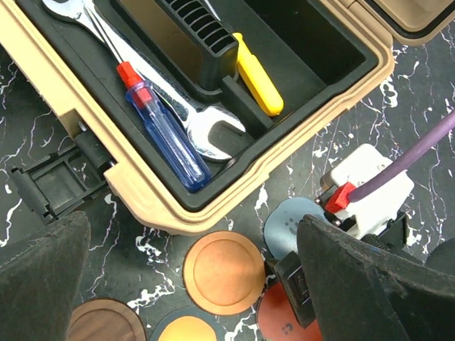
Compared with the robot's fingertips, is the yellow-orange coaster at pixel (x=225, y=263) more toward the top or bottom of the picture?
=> Bottom.
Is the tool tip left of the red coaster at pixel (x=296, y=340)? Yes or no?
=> Yes.
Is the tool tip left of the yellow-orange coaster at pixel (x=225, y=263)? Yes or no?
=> Yes.
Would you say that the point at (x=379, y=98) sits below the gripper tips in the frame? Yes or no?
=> No.
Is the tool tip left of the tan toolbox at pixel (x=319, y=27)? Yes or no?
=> Yes.
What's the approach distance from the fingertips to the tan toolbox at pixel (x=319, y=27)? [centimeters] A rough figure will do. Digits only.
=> 21
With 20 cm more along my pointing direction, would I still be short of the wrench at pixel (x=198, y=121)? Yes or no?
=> No.
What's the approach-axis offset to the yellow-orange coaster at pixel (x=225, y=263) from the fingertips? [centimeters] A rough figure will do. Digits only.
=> 9
